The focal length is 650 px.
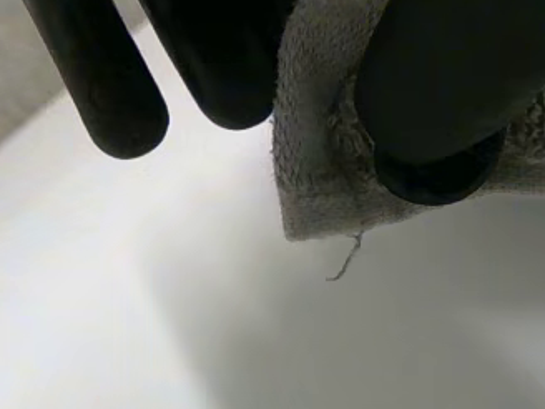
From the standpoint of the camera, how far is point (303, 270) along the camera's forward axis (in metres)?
0.224

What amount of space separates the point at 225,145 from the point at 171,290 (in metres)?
0.085

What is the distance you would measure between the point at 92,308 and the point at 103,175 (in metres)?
0.113

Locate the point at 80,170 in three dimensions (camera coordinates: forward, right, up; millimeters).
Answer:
(403, -116, 21)

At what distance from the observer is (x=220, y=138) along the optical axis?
0.327 meters

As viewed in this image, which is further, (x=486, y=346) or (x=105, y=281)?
(x=105, y=281)

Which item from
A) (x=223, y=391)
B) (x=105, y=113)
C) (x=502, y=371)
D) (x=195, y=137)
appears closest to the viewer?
(x=105, y=113)

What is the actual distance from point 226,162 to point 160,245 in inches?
1.94

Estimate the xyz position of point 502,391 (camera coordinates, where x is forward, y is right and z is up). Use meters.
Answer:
(0.155, 0.054, -0.044)

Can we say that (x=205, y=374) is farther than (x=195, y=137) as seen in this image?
No

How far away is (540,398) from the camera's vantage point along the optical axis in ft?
0.487

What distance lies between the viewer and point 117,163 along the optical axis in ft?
1.247

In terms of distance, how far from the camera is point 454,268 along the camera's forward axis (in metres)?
0.186

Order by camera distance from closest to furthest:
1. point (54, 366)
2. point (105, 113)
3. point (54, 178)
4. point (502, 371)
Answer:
point (105, 113)
point (502, 371)
point (54, 366)
point (54, 178)

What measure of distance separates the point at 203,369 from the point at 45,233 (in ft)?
0.603

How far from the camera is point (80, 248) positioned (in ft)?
1.084

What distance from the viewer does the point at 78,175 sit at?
1.314 feet

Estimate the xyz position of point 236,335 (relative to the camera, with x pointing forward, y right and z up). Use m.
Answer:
(0.222, -0.011, -0.043)

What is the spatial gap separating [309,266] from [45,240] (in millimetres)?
194

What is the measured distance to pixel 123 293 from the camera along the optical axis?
11.03 inches

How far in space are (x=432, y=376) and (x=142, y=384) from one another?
0.108 metres

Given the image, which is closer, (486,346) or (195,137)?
(486,346)

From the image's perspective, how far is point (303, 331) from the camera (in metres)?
0.205
